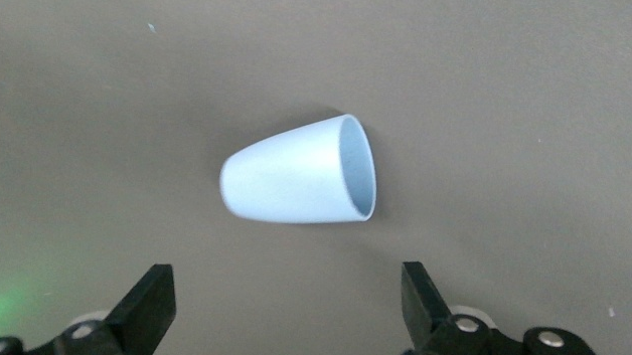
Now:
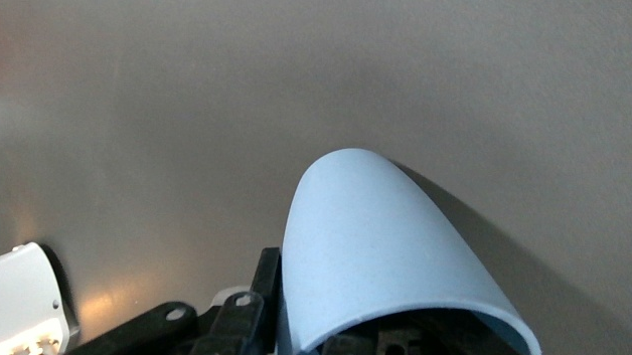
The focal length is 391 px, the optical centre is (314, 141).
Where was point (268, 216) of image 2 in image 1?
[187, 198]
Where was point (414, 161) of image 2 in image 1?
hidden
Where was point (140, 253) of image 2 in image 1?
[53, 249]
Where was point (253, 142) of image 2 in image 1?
[171, 146]
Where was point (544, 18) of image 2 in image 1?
[350, 75]
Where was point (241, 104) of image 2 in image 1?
[158, 119]
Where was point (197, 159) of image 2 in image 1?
[117, 162]
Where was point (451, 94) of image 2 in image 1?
[307, 113]
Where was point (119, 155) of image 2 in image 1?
[20, 165]
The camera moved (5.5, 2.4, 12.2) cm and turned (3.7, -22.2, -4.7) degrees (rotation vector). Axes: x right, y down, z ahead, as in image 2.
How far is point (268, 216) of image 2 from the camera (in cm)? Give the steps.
In image 1: (187, 198)
Lens distortion: small
Corrected for the turn = (187, 198) rotated by (-3.7, 22.2, 4.7) degrees = (337, 217)
Disparity in x = 337 - 268 = 69 px
Pixels from centre = 337 - 314 = 23 px
Depth = (focal length · move right - pixels from centre · move ahead) / disparity = (391 · 5.5 - 23 · 12.2) / 69 = (2150.5 - 280.6) / 69 = 1869.9 / 69 = 27.1 cm
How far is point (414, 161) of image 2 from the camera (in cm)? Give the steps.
In image 1: hidden, so can't triangulate
Depth ≈ 19.8 cm
